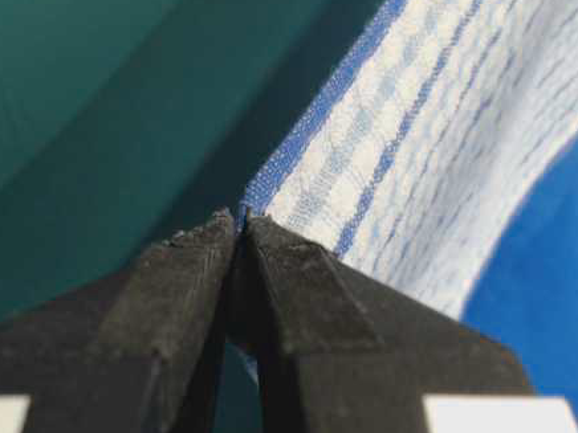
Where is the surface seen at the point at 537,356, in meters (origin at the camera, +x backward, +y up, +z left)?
(-0.435, -0.071, -0.125)

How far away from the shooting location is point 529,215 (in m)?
0.494

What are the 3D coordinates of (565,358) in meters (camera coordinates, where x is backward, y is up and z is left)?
(-0.432, -0.071, -0.138)

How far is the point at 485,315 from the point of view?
45.5 cm

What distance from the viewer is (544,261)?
47.3cm

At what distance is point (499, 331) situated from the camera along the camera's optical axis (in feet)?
1.469

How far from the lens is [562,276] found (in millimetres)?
465

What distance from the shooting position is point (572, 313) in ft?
1.473

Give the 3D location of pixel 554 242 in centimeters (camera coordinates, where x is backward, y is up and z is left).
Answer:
(-48.1, -1.5, -14.8)

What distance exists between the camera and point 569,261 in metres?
0.471

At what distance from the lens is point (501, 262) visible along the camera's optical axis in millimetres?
476

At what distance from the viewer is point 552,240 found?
482 mm
